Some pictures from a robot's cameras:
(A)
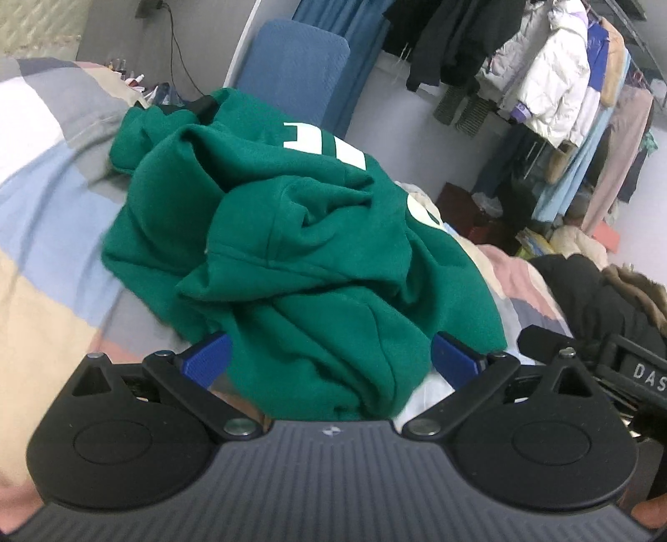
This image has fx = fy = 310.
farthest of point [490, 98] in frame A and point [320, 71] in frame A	Point [490, 98] in frame A.
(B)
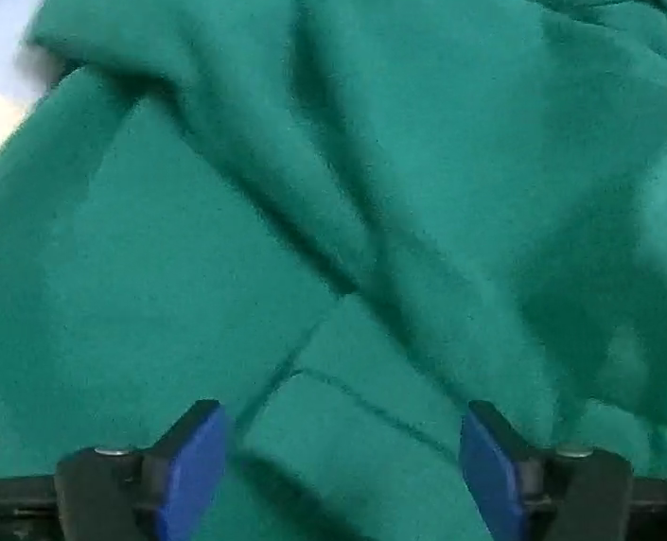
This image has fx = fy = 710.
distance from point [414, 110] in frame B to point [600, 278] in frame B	108 mm.
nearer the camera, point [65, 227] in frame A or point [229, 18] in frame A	Point [65, 227] in frame A.
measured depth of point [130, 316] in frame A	242 mm.
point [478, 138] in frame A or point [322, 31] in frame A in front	Point [322, 31] in frame A.
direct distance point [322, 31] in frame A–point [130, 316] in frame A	1142 mm.
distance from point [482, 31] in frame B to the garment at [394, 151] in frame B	97 mm.
